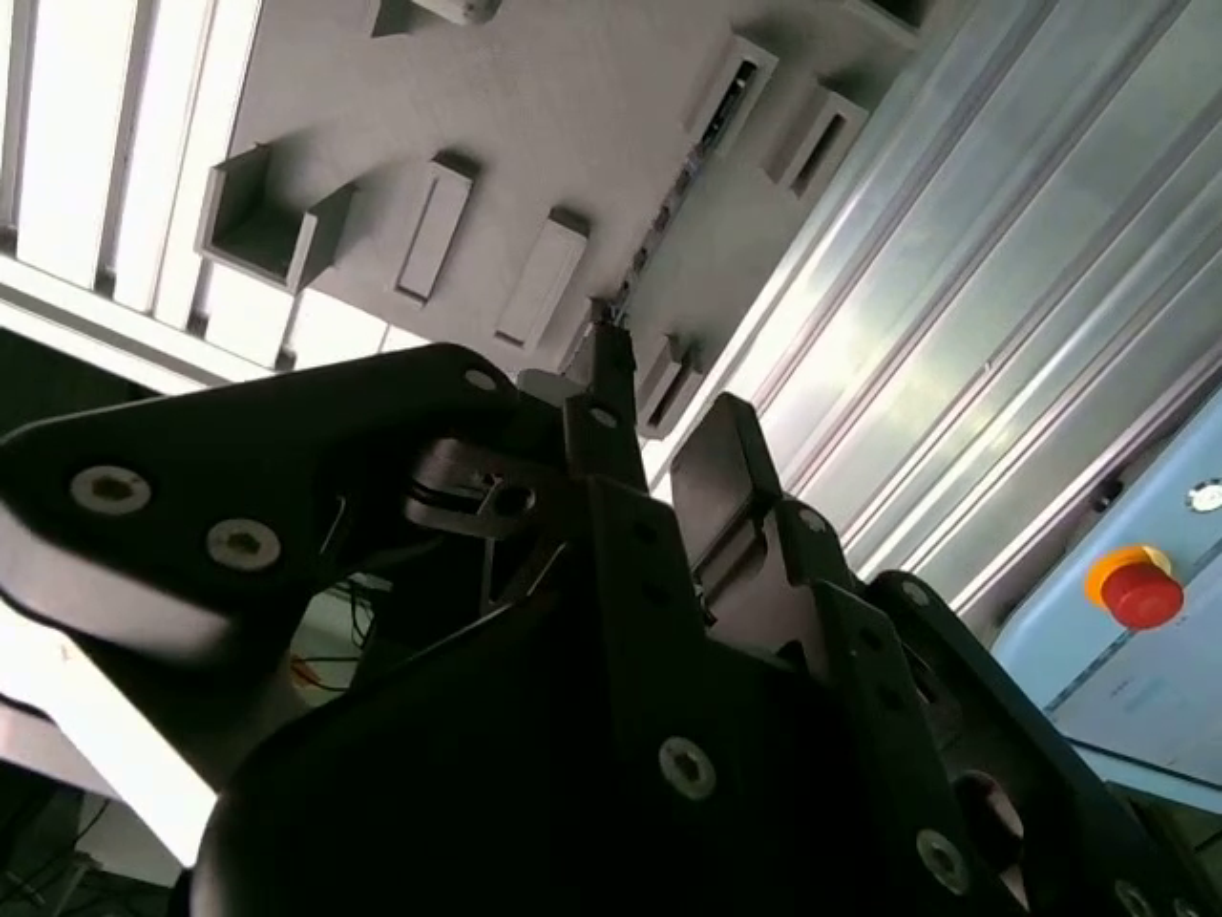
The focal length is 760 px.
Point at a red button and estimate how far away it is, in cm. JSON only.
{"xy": [1142, 597], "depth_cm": 32.2}
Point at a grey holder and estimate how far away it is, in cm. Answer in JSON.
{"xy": [281, 247], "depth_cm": 28.8}
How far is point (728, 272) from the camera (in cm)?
30.4
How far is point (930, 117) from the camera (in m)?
0.276
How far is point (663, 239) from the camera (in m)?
0.298
